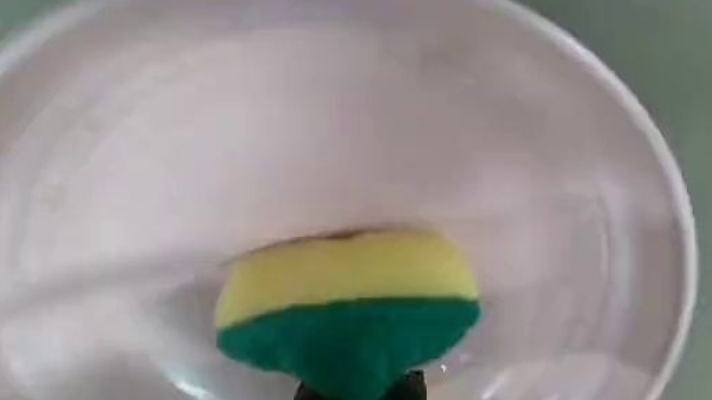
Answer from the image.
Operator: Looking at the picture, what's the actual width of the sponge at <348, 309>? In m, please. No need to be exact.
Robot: 0.06 m
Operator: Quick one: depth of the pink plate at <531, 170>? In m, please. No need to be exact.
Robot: 0.14 m
